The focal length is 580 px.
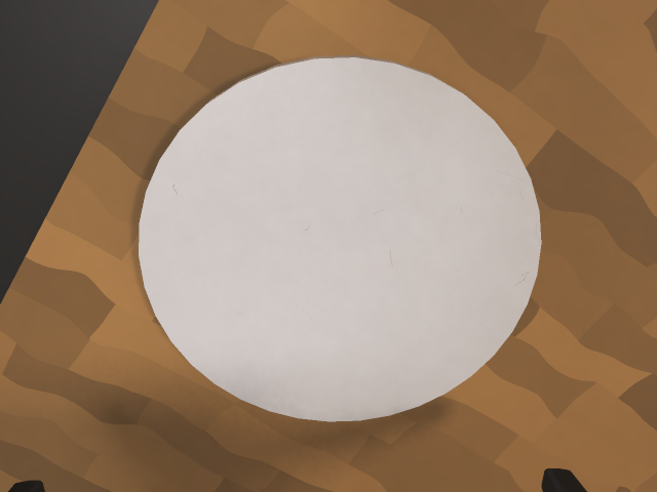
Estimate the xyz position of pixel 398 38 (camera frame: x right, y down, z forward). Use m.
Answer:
(0.014, -0.041, 0.114)

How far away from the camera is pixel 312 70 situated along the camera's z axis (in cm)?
11.2

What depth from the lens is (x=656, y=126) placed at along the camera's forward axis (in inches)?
4.79

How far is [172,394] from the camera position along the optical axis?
149 mm

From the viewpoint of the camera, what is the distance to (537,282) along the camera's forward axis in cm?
13.7

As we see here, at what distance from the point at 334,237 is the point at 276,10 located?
0.05 meters

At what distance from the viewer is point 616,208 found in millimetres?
129

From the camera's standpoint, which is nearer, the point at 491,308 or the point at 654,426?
the point at 491,308

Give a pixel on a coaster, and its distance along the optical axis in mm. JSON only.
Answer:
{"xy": [339, 239], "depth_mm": 127}

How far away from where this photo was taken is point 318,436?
0.16 meters

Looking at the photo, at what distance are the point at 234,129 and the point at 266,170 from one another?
0.034 feet

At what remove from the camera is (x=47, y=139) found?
0.12 meters

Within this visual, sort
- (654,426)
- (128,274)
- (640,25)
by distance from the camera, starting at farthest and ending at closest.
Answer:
(654,426) → (128,274) → (640,25)

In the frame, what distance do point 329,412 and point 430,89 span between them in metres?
0.08

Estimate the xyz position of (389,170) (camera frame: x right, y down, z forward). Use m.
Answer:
(0.013, -0.016, 0.121)

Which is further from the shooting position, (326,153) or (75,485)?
(75,485)

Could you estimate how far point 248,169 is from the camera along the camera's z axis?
12.1cm

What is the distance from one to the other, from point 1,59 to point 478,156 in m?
0.10
